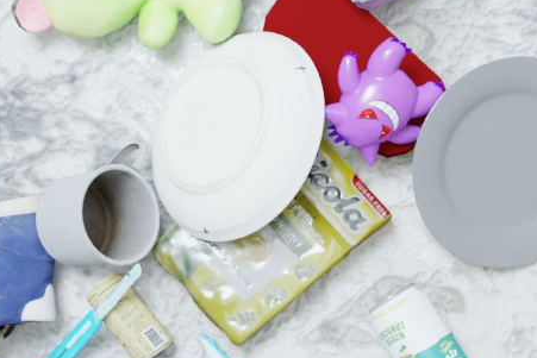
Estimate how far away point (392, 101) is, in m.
0.859
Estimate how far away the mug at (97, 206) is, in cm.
92.9
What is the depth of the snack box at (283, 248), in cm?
94.0
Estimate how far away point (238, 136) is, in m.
0.884
